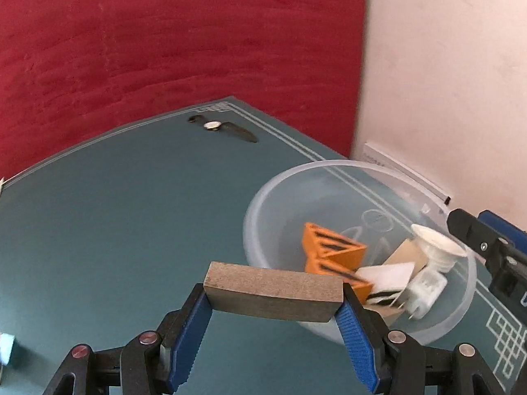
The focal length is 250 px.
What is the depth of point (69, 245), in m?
0.23
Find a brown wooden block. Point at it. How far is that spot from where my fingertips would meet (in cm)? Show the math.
Where the fingertips would meet: pixel (274, 287), depth ≈ 13.1 cm
Brown wooden block: pixel (242, 289), depth ≈ 9.9 cm
Ahead = object depth − fingertip depth = 9.9 − 13.1 = -3.2 cm
Right of the fingertips ≈ -1.3 cm
Down from the fingertips ≈ -0.7 cm
Straight-line distance = √(ahead² + right² + down²) = √((-3.2)² + (-1.3)² + (-0.7)²) = 3.5 cm
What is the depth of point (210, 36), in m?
0.47
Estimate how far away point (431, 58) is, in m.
0.53
